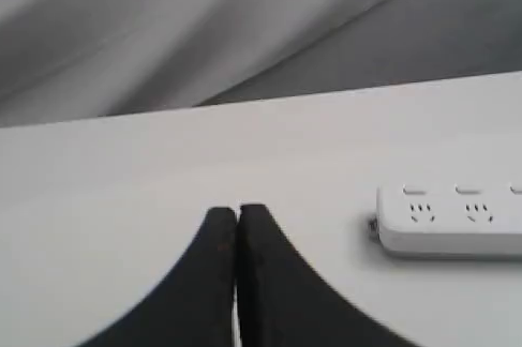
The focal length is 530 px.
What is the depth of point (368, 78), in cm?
108.1
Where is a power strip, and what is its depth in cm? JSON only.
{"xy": [475, 222], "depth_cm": 40.2}
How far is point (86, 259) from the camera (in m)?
0.483
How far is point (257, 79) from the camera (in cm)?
103.9
